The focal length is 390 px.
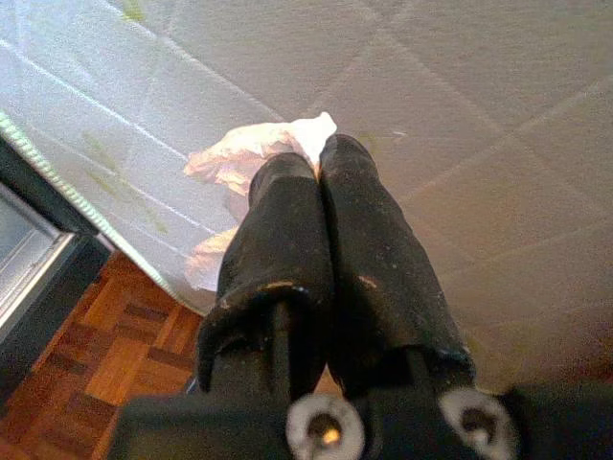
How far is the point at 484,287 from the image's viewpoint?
14.66 inches

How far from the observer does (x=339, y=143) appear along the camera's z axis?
9.2 cm

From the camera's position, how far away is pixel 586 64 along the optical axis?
194 mm

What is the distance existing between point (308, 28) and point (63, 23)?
18.9 cm

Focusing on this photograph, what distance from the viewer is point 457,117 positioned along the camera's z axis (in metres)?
0.238

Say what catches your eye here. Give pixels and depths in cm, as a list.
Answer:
- crumpled white tissue (251, 159): 10.6 cm

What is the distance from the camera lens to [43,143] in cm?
43.0

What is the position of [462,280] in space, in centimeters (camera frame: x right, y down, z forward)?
(15.4, 5.4, 37.4)

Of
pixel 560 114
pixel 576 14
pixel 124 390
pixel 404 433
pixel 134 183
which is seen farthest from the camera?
pixel 124 390

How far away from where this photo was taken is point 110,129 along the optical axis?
0.365 m

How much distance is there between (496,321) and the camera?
41.5 cm

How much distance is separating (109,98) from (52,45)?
0.171 feet

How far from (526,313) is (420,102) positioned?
0.267 meters

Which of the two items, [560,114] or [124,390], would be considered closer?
[560,114]

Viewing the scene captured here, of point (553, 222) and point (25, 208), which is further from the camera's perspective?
point (25, 208)

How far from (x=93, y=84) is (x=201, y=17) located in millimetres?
139

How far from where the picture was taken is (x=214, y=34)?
0.813 feet

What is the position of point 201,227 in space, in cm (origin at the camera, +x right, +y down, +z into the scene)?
(-12.2, 0.3, 46.0)
